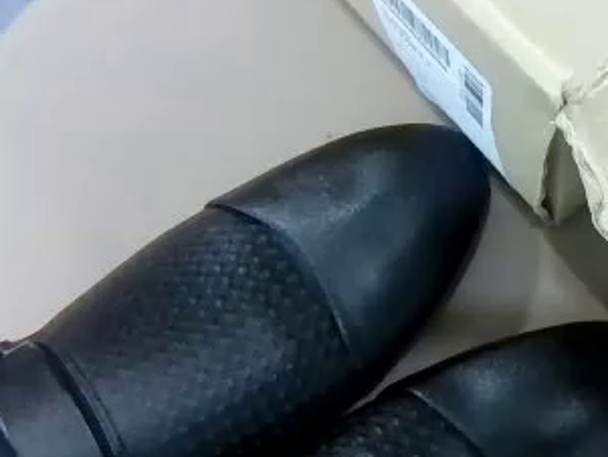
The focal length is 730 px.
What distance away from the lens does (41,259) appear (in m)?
0.301

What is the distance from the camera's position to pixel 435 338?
24.5cm

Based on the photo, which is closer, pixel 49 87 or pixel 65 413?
pixel 65 413

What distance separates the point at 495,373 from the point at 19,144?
23.2cm

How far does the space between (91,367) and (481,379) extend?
0.114m

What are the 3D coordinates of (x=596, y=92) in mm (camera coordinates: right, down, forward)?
(56, -27, 132)

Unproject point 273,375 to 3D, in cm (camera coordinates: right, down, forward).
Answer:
(-0.9, 4.2, 21.0)

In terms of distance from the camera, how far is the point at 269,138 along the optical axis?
10.98 inches

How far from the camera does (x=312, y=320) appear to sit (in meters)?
0.216

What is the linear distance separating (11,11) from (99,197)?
1.404 meters

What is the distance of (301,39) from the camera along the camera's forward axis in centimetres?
28.4

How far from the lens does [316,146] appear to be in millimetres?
272

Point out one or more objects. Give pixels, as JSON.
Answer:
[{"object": "barcode label", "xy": [429, 49]}]

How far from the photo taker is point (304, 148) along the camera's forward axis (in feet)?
0.898

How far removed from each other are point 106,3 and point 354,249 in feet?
0.596

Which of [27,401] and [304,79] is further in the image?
[304,79]

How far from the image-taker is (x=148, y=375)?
0.670 ft

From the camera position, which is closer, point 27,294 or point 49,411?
point 49,411
